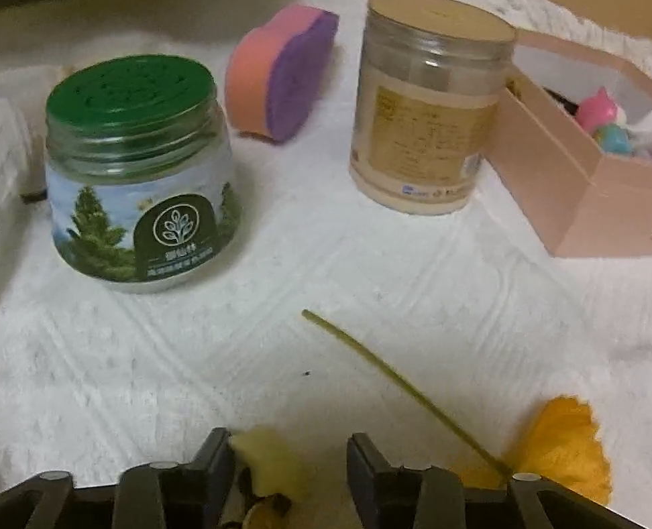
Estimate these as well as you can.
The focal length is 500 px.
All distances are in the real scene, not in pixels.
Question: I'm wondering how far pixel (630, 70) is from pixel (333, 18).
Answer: approx. 289 mm

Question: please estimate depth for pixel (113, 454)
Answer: approx. 148 mm

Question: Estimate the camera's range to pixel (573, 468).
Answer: approx. 135 mm

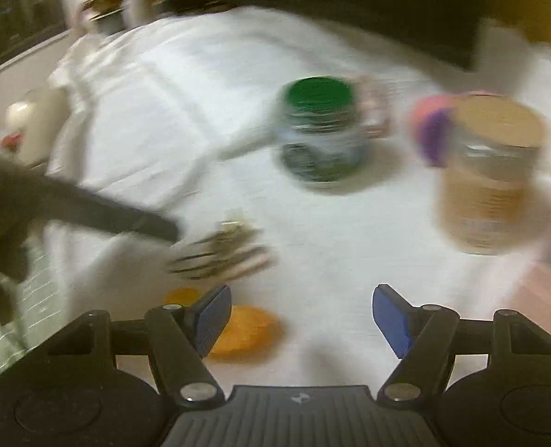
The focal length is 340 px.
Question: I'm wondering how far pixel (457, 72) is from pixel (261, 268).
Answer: approx. 324 mm

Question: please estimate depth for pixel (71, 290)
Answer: approx. 256 mm

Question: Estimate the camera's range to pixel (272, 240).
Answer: approx. 272 mm

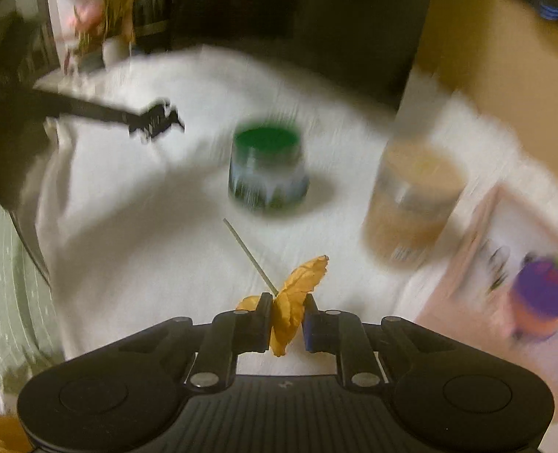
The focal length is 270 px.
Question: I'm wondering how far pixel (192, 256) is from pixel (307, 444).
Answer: approx. 233 mm

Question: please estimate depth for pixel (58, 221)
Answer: approx. 276 mm

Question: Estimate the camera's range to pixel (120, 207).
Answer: approx. 293 mm

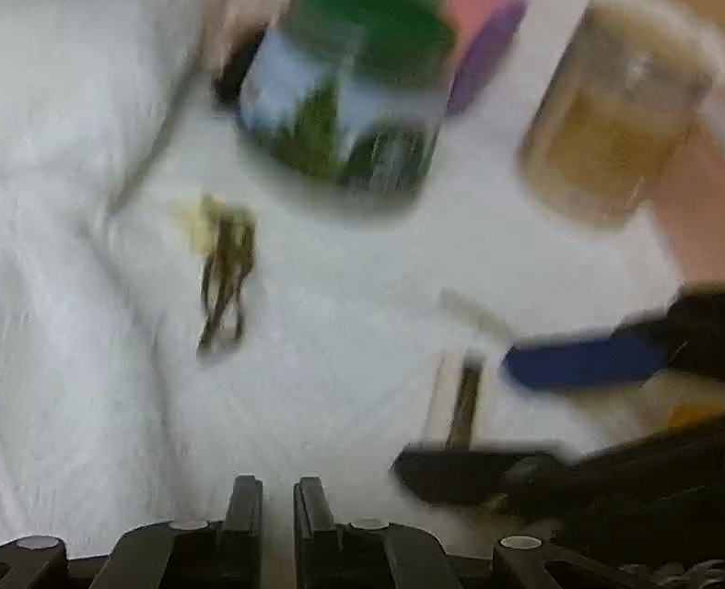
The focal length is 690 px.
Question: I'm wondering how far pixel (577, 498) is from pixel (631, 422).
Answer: approx. 120 mm

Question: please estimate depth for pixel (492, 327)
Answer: approx. 260 mm

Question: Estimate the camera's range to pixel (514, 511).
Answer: approx. 160 mm

